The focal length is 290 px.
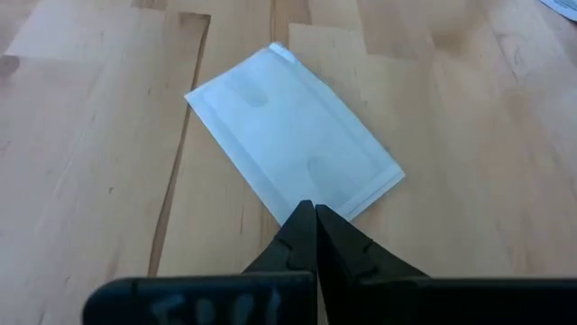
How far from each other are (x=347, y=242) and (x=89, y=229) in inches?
3.49

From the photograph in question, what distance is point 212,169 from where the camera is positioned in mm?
118

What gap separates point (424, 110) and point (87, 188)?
0.152 meters

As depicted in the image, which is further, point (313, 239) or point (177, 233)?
point (177, 233)

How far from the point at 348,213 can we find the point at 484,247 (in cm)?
5.6

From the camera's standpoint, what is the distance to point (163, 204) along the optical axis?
4.27 inches

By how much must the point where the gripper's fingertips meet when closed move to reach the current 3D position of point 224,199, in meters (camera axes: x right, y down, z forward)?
(-0.036, -0.006, 0.003)

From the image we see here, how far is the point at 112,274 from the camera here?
9.5cm

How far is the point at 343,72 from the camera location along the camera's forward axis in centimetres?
15.2

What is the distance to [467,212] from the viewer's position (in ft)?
0.399

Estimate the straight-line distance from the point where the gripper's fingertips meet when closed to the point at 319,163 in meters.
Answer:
0.024

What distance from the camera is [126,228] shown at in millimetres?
103

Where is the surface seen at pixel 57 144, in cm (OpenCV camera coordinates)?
(-9.3, -0.8, 11.4)

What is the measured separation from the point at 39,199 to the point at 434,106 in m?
0.174

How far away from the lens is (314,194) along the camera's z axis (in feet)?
0.386

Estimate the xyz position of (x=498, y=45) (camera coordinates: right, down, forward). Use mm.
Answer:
(128, -74, 179)

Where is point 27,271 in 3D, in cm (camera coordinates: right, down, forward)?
(-8.5, 3.4, 9.3)

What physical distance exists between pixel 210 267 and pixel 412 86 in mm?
131

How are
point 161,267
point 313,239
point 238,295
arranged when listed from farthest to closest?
point 161,267 > point 313,239 > point 238,295

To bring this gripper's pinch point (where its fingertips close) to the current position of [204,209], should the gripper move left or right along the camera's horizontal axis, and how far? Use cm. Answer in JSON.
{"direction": "left", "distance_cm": 4.3}

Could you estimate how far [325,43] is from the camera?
0.161 meters

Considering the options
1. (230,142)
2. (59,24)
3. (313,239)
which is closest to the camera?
(313,239)

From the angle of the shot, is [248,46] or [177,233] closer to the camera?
[177,233]

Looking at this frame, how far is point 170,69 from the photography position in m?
0.139

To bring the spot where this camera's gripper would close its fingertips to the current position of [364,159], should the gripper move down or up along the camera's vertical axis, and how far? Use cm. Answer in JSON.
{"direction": "up", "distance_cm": 2.2}

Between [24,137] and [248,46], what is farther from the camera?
[248,46]

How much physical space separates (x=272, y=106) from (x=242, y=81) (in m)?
0.020
